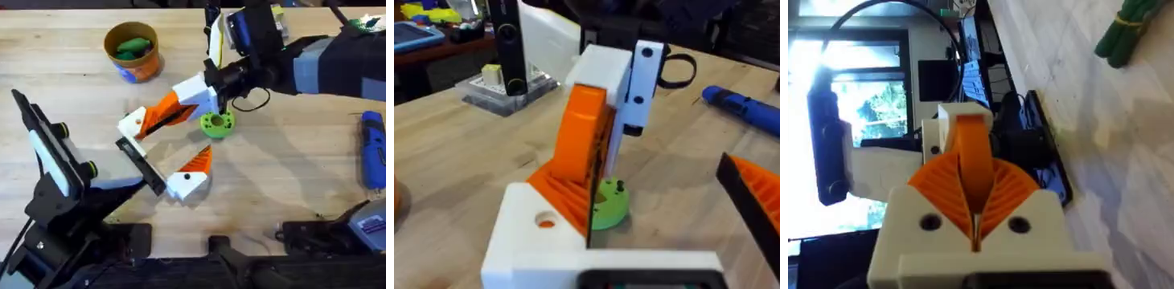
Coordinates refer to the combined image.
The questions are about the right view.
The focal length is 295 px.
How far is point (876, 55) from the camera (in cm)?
335.0
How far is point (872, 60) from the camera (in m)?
3.338
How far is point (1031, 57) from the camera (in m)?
0.535
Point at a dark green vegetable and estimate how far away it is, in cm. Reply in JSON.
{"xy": [1123, 36], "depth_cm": 26.2}
